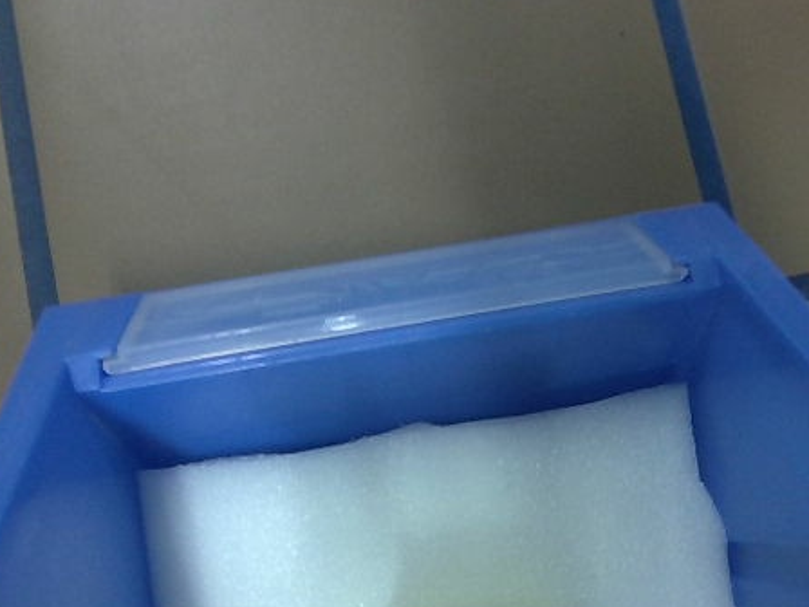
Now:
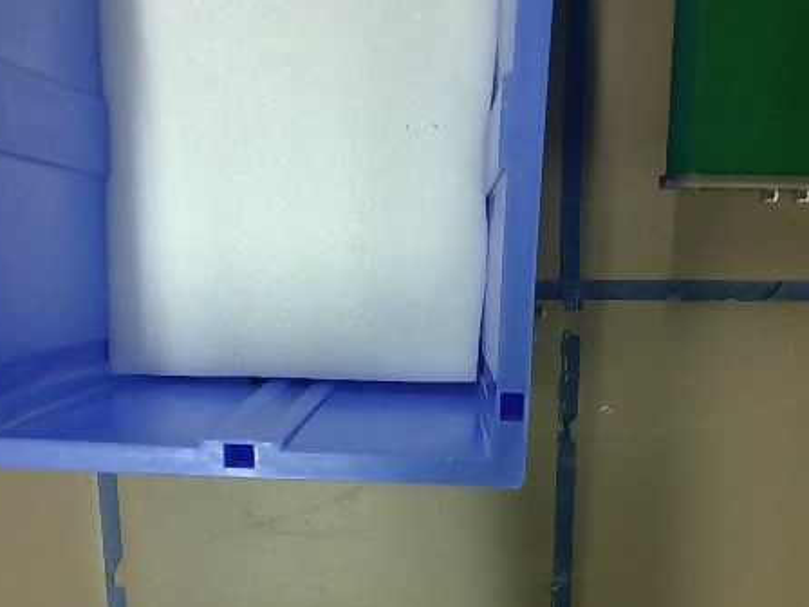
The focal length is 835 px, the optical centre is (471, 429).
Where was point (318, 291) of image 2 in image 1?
out of view
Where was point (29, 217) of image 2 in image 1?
out of view
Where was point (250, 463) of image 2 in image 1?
out of view
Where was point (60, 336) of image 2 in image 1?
out of view
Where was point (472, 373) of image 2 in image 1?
out of view
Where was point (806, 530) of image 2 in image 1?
out of view
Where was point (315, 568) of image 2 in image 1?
out of view
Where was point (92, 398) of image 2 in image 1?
out of view
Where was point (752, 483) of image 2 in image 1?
out of view
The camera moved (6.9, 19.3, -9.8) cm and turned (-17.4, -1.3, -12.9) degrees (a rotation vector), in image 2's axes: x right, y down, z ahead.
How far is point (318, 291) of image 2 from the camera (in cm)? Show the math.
Same point in image 1: out of view, so can't triangulate
Depth ≈ 38.6 cm
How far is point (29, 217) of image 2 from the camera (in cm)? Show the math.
Same point in image 1: out of view, so can't triangulate
Depth ≈ 31.5 cm
